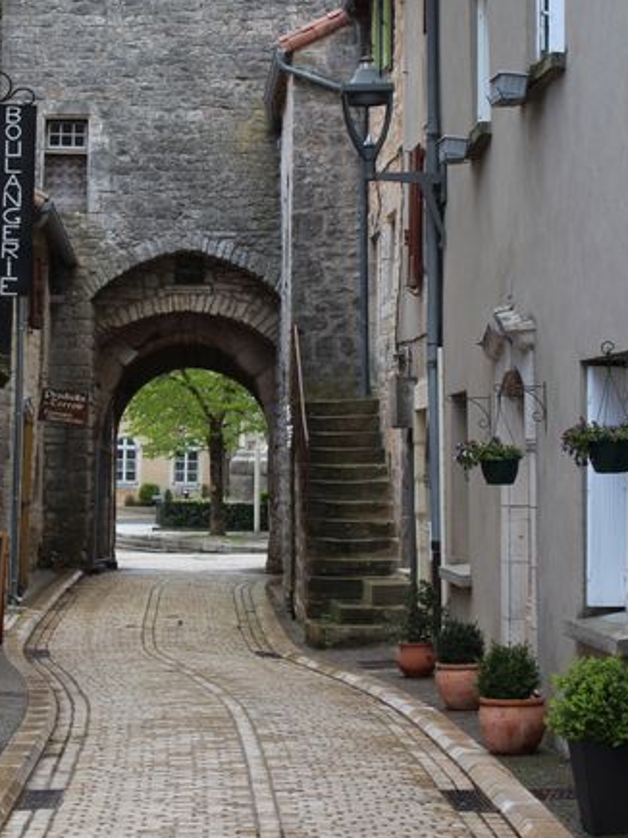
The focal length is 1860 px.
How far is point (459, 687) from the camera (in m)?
11.148
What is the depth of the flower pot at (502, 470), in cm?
1029.7
